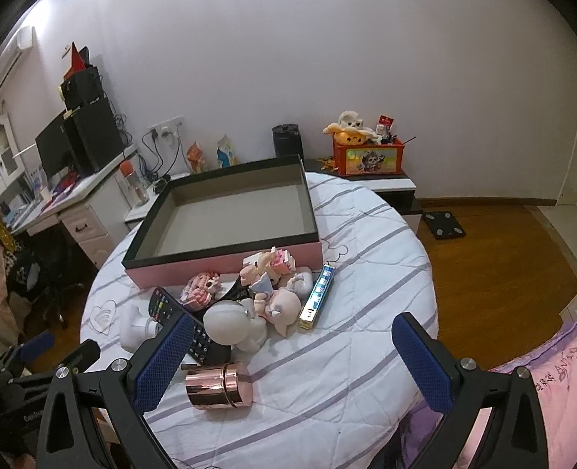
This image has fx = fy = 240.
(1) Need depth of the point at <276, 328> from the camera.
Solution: The depth is 235mm.
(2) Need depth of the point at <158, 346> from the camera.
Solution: The depth is 74mm.
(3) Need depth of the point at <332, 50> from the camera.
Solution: The depth is 879mm.
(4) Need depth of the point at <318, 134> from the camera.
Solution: The depth is 1185mm.
